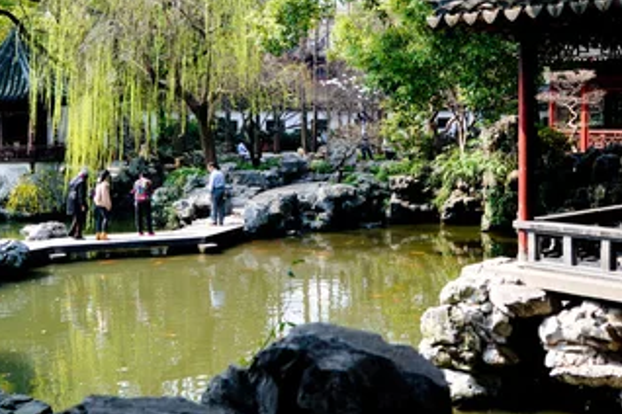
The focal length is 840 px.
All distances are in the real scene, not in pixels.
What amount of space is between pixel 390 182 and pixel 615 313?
13.1 m

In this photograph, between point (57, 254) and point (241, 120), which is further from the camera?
point (241, 120)

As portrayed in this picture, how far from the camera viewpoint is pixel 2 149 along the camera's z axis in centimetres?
2198

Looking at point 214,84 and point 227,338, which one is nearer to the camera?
point 227,338

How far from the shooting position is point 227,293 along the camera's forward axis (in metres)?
12.0

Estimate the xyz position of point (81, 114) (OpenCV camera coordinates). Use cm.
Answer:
(-490, -200, 1803)

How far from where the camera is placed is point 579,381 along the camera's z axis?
649 centimetres

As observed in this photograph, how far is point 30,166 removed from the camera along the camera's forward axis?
861 inches

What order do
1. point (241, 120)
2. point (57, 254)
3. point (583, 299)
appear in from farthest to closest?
point (241, 120), point (57, 254), point (583, 299)

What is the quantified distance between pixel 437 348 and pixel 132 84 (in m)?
13.2

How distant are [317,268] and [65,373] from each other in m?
5.94

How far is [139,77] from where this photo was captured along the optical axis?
62.0 feet

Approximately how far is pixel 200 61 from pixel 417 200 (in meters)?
5.88

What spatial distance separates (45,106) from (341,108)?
11.0 m

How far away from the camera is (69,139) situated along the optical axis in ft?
59.8

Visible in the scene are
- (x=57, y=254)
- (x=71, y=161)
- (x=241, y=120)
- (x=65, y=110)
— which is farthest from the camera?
(x=241, y=120)

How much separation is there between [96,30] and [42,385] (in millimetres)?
11324

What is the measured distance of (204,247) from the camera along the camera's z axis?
1546 centimetres

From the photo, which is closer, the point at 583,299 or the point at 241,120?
the point at 583,299

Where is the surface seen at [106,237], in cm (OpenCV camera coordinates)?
(-369, 53, 1542)

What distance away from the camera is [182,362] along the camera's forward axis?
880 cm

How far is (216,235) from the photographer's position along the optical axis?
1572 centimetres

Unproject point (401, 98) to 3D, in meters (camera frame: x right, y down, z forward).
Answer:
(1.50, -1.79, 13.60)
